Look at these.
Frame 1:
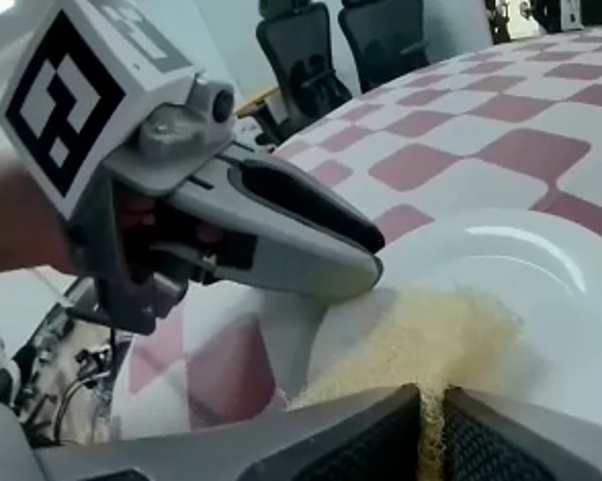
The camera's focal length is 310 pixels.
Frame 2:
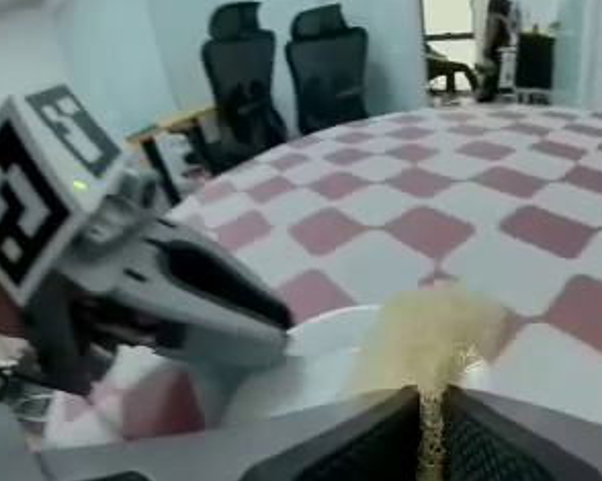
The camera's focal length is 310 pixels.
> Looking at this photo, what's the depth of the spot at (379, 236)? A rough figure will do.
12 inches
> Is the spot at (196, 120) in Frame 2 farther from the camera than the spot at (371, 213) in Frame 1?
yes
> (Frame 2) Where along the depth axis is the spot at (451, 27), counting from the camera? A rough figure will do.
122 inches
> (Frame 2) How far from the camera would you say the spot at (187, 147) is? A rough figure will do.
77 inches
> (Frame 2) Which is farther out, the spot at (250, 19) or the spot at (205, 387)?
the spot at (250, 19)
